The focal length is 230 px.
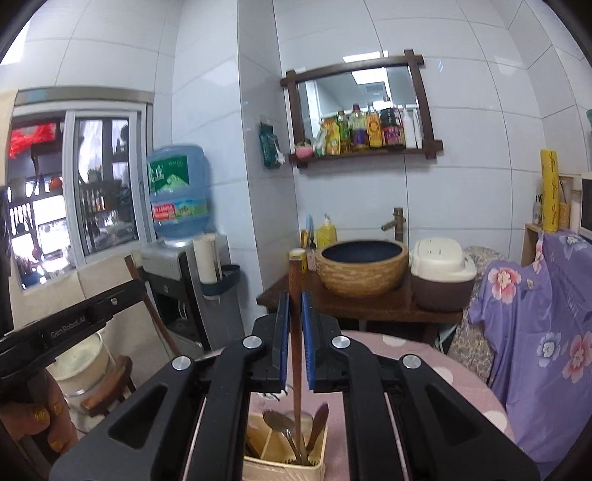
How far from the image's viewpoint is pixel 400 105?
84.4cm

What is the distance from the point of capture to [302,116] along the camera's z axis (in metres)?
1.11

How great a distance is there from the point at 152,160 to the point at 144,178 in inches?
9.63

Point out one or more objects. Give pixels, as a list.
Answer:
- cream utensil holder (284, 466)

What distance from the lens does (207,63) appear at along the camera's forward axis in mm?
817

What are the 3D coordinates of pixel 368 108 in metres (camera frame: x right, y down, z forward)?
(0.342, -0.619, 0.918)

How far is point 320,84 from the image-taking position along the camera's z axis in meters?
1.02

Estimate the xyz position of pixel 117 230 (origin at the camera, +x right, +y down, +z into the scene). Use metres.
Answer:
(-0.861, -0.049, 0.863)

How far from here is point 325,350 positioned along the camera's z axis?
3.07 inches

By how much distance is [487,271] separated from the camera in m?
0.59

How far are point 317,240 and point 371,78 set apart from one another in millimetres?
898

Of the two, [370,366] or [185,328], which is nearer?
[370,366]

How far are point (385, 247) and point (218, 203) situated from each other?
2.490ft

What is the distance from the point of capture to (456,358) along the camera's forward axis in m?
0.58

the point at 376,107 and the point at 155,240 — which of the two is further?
the point at 155,240

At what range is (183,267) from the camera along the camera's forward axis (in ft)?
2.53

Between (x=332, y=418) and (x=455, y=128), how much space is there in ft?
3.92
